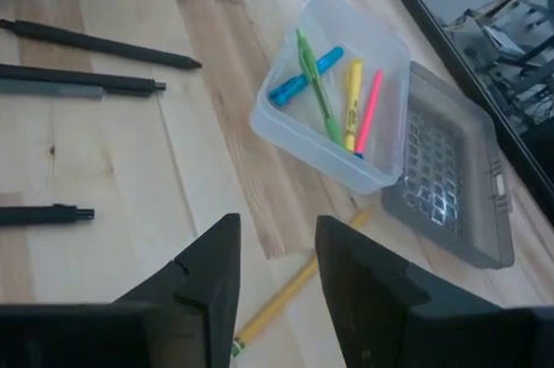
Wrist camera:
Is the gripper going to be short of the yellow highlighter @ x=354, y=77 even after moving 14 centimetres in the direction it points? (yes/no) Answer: yes
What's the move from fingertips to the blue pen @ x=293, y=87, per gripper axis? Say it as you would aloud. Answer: three centimetres to the right; zero centimetres up; twenty-four centimetres forward
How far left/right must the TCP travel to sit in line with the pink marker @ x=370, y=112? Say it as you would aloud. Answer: twelve centimetres to the right
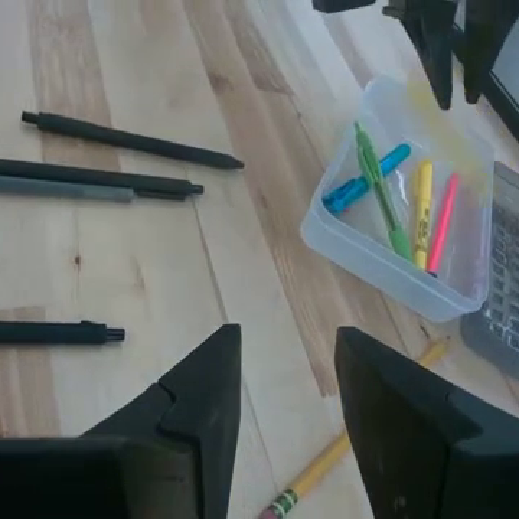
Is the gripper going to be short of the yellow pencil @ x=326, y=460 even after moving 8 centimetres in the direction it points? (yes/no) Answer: yes
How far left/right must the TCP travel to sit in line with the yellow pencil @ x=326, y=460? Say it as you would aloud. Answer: three centimetres to the right
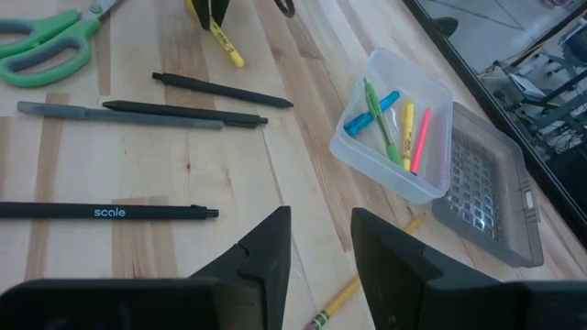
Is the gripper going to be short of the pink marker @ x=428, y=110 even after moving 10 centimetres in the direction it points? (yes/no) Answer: yes
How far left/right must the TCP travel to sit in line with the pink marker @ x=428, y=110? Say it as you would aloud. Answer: nineteen centimetres to the right
